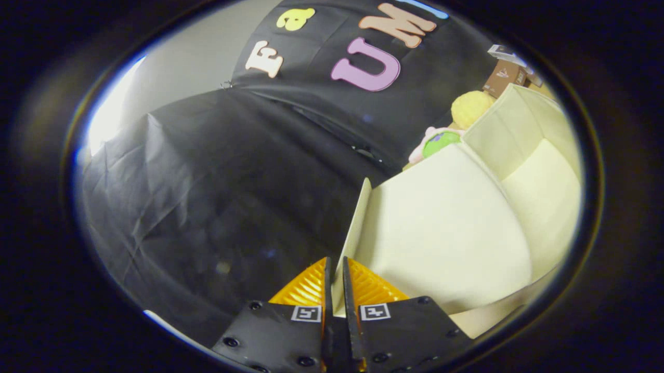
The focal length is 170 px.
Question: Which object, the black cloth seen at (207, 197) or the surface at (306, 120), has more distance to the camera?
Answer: the surface at (306, 120)

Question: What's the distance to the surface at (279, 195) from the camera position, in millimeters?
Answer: approx. 619 millimeters

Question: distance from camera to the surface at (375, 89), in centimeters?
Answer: approx. 73 centimeters

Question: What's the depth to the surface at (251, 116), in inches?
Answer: approx. 31 inches

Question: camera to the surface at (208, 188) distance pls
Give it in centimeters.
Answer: approx. 51 centimeters

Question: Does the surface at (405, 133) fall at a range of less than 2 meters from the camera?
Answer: yes

